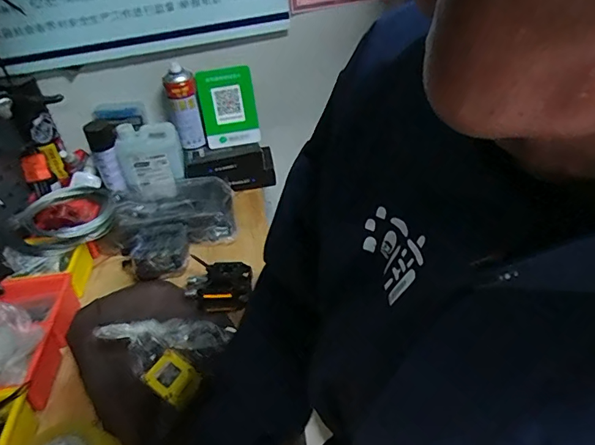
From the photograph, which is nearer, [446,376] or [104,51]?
[446,376]

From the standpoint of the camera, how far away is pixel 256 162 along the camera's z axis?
0.985 metres

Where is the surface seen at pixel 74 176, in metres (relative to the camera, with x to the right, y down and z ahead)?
(-0.441, -0.092, 0.912)

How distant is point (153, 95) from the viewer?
2.979 ft

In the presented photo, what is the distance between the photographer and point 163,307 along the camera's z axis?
0.745 metres

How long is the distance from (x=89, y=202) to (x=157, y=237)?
17.6 cm

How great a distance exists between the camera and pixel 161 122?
0.908 m

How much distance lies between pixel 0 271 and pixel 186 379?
1.244 ft

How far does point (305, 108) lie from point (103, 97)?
0.405 m

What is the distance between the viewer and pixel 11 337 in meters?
0.599

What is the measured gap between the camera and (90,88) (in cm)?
89.8

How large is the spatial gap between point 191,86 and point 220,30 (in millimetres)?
117

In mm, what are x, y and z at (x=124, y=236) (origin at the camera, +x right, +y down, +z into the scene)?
(-314, 26, 836)

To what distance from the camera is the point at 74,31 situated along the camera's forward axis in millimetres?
807

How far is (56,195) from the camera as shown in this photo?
0.859 meters

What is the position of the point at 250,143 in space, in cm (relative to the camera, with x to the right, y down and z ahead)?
(-10.0, -16.8, 97.2)

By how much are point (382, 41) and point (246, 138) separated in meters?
0.697

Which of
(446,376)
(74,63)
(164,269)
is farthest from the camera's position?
(74,63)

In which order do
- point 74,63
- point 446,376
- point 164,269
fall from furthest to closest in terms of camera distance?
point 74,63 > point 164,269 > point 446,376

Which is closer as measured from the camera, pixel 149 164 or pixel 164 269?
pixel 164 269

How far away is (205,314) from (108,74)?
509 millimetres

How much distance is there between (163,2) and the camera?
2.615 feet

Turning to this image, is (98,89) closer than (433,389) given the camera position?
No
